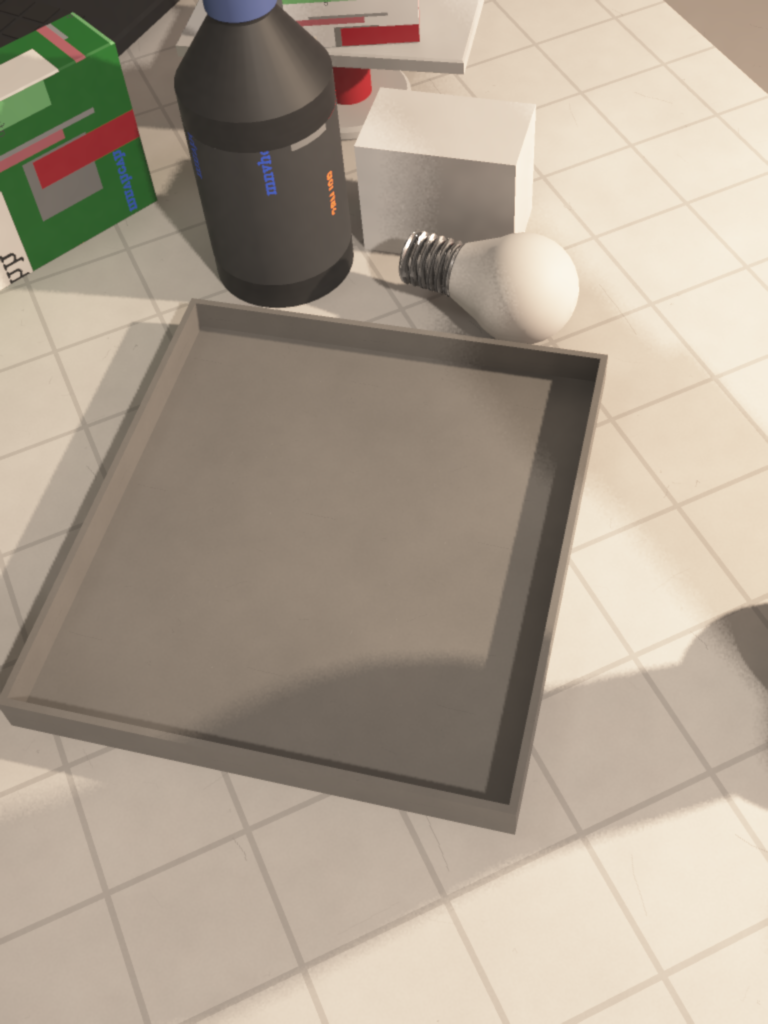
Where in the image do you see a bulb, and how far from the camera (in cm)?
[498, 281], 52.3 cm

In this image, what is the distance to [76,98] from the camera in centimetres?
56.5

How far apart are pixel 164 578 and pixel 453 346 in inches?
6.48

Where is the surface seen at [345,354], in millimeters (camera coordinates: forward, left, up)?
(558, 18, 72)

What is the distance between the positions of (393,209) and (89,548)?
0.715 feet

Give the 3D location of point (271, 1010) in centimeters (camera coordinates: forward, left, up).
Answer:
(39.3, 3.6, -16.1)

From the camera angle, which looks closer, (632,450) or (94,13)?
(632,450)

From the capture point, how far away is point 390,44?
594mm

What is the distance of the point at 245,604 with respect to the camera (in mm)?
481

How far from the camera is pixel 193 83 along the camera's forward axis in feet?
1.647

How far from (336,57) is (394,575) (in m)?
0.272

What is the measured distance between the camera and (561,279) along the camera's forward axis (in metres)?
0.524

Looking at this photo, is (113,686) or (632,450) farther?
(632,450)

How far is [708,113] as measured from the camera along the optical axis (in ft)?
2.124

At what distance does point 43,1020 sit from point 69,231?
1.232 feet

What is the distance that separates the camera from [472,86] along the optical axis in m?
0.675

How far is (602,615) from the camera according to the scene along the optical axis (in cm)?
47.1

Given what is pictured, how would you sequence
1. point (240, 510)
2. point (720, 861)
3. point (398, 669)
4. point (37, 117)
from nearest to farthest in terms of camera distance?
1. point (720, 861)
2. point (398, 669)
3. point (240, 510)
4. point (37, 117)
